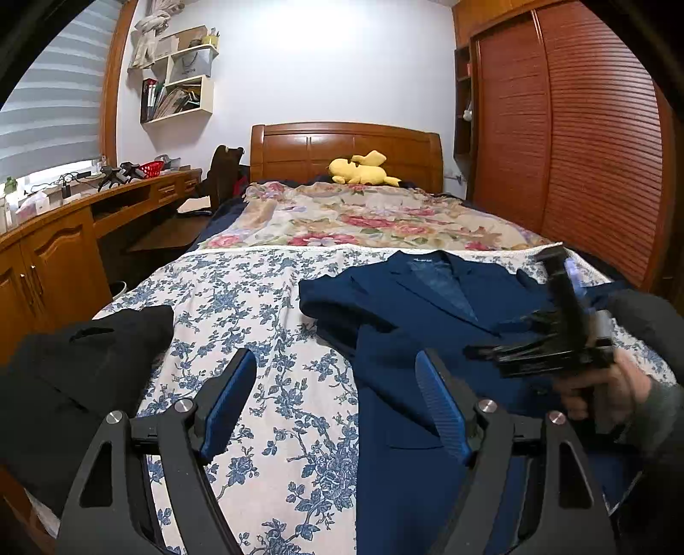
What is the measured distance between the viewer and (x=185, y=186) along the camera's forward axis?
1441mm

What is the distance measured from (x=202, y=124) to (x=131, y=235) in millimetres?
1034

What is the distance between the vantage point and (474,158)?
1.366m

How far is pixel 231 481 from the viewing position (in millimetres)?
166

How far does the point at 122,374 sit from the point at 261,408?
0.551 ft

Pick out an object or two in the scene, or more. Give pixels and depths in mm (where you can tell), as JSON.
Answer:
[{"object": "black garment", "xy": [77, 376]}, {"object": "yellow plush toy", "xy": [364, 169], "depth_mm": 1539}, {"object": "slatted wardrobe", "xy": [599, 149]}, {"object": "blue-flowered bedspread", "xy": [256, 299], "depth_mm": 459}]

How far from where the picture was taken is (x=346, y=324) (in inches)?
13.69

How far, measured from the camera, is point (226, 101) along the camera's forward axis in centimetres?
141.9

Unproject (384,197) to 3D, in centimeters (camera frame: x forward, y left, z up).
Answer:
(140.8, -28.5, 51.5)

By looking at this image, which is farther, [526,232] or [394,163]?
[394,163]

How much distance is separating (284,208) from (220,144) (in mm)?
970

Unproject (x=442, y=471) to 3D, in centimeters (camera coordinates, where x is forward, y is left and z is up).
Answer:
(17.6, -9.5, -16.1)

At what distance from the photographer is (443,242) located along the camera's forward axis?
79.4cm

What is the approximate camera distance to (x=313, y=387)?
0.288 metres

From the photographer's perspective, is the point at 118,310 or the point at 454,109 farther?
the point at 454,109

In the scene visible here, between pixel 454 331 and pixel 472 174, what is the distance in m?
1.498

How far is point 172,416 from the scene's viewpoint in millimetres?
64

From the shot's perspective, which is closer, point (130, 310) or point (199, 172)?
point (130, 310)
